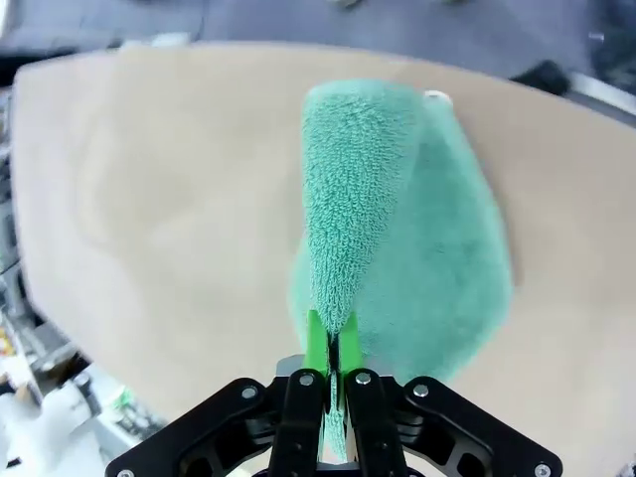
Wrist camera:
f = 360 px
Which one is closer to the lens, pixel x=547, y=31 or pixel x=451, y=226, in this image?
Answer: pixel x=451, y=226
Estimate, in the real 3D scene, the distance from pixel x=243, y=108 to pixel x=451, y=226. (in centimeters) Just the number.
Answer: 22.1
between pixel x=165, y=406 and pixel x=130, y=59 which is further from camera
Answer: pixel x=165, y=406
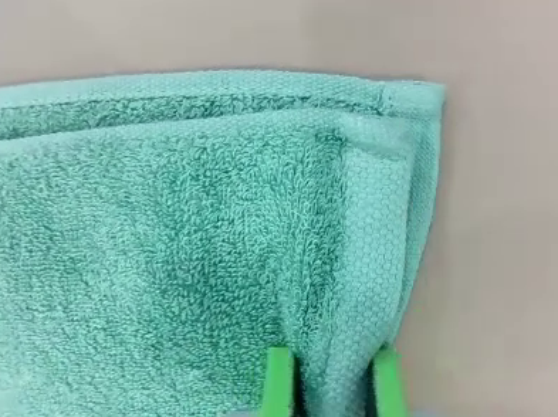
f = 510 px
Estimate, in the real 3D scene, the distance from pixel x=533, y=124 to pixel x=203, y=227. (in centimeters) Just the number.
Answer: 9.9
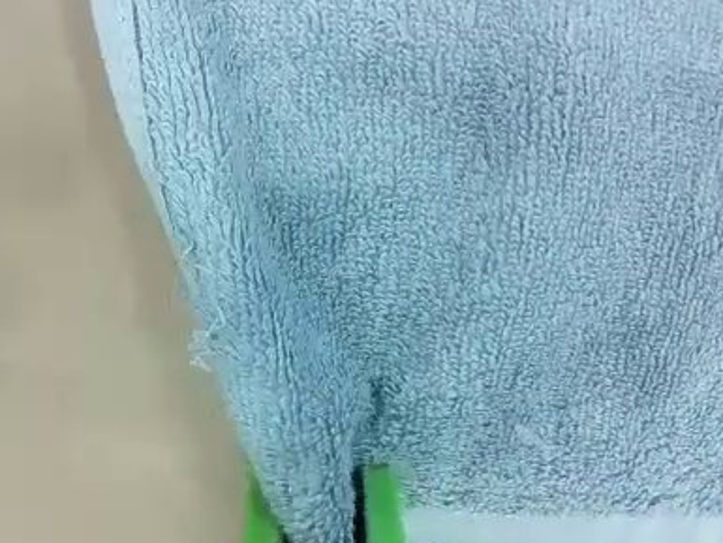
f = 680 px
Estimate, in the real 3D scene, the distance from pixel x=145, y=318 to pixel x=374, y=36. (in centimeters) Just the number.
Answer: 7.3
